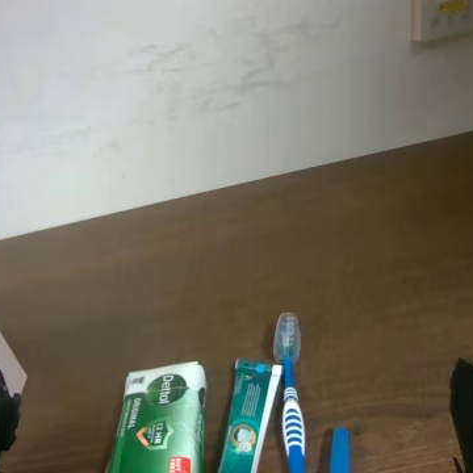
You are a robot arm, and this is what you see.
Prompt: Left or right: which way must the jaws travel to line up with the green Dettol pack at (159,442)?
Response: Left

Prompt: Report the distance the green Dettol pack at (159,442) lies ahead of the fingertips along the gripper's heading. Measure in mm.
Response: 101 mm

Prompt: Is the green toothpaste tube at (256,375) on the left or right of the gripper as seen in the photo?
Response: Right

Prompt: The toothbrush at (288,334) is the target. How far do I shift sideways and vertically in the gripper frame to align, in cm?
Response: Right by 5.4 cm; down by 12.5 cm

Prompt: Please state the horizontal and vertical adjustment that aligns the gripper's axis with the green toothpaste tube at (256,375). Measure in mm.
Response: Right by 30 mm; down by 144 mm

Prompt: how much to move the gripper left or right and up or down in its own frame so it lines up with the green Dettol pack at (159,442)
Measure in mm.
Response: Left by 31 mm; down by 139 mm

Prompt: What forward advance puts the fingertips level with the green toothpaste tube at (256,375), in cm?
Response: 16.1 cm

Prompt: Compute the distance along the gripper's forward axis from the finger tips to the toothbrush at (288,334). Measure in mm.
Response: 182 mm

